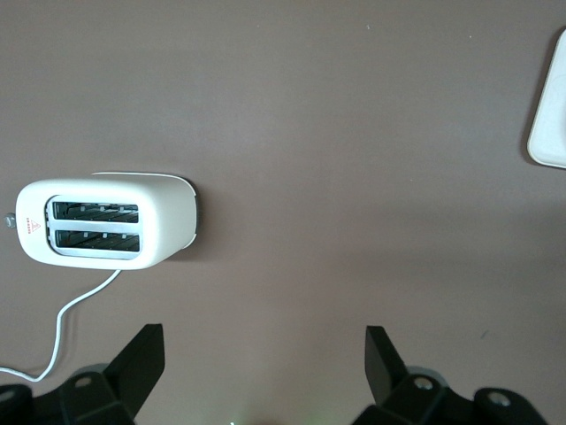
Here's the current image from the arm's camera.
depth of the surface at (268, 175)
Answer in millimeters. The z-distance from the camera to the surface at (268, 175) is 608 millimeters.
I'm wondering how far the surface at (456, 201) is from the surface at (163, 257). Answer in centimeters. The estimated distance from the surface at (456, 201) to the surface at (163, 257) is 49 centimeters.
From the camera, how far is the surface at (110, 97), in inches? The depth of the surface at (110, 97) is 24 inches.
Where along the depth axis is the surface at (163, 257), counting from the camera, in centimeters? From the viewpoint of this photo, the surface at (163, 257) is 52 centimeters away.
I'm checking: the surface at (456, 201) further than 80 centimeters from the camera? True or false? False.
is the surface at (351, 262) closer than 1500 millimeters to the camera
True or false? True.
